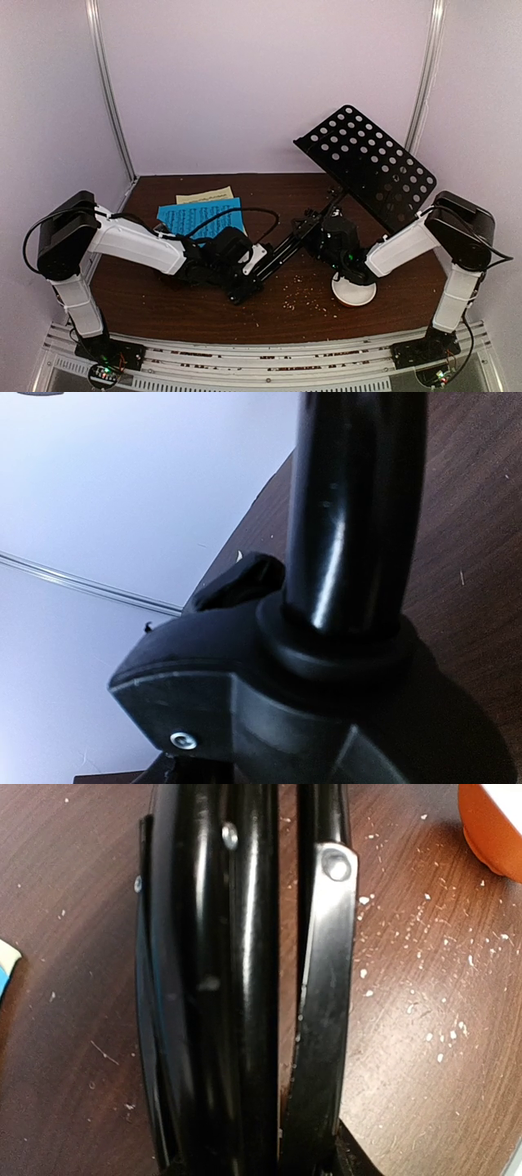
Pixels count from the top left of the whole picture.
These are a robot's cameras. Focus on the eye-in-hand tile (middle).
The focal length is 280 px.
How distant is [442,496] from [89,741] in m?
0.809

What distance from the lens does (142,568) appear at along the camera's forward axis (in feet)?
2.201

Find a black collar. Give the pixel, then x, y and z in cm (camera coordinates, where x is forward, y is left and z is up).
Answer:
(339, 657), at (4.9, -1.4, -1.3)

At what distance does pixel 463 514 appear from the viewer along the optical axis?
13.6cm

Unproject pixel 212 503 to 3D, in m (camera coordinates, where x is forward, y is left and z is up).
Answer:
(0.510, 0.100, 0.158)

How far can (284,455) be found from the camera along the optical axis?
42.2cm

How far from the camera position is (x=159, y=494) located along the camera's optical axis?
488 millimetres

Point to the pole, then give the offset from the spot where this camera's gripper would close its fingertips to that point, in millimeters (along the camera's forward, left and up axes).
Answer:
[350, 515], offset (-48, -13, 67)

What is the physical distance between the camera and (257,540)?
1.405 ft

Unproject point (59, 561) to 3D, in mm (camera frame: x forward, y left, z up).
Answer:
(642, 591, 70)

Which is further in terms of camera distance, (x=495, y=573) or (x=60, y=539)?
(x=60, y=539)

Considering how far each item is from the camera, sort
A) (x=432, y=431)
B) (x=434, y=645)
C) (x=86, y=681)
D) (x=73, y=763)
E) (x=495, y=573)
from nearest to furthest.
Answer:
(x=495, y=573) → (x=434, y=645) → (x=432, y=431) → (x=73, y=763) → (x=86, y=681)

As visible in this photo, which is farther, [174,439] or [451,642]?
[174,439]

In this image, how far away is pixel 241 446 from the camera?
41.1 cm

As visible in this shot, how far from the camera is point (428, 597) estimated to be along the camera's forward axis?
5.91 inches

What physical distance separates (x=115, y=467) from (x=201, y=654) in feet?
1.696

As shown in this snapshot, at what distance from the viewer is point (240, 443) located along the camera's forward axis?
0.407m

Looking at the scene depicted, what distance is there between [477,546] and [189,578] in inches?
26.10

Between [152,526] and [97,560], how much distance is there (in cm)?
23.0
